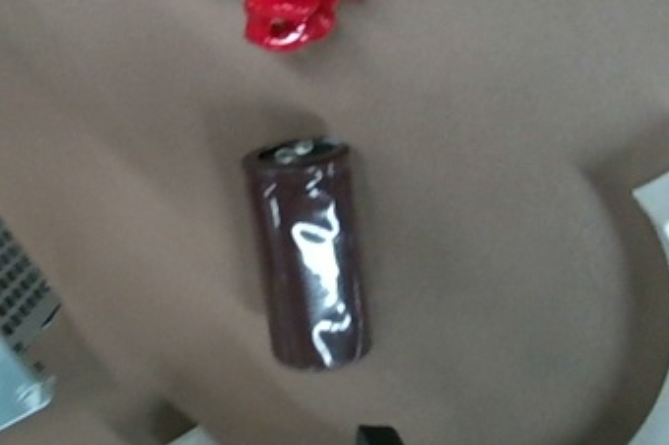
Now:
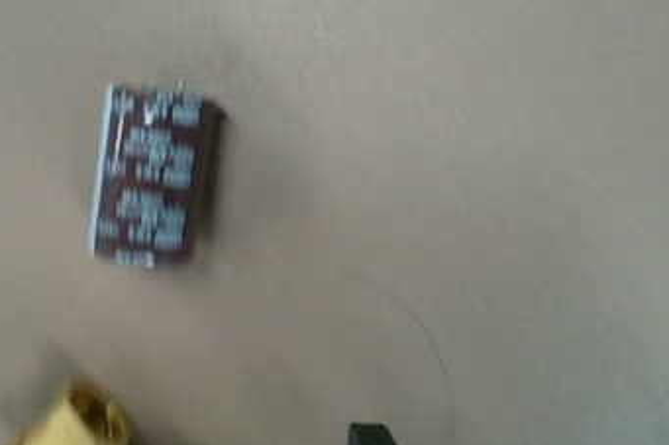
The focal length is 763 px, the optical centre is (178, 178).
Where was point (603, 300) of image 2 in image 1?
out of view
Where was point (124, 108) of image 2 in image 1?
out of view
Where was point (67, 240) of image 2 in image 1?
out of view
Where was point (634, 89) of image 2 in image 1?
out of view
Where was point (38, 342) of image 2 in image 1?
out of view
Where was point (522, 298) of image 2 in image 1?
out of view
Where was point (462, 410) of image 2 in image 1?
out of view
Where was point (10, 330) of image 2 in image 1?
out of view
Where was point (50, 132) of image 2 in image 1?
out of view
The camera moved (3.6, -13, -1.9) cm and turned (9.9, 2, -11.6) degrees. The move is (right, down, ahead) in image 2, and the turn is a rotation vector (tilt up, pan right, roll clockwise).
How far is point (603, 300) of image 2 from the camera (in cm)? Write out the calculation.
In image 1: out of view, so can't triangulate
Estimated depth ≈ 20.3 cm
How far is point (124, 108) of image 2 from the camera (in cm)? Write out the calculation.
In image 1: out of view, so can't triangulate
Estimated depth ≈ 19.9 cm
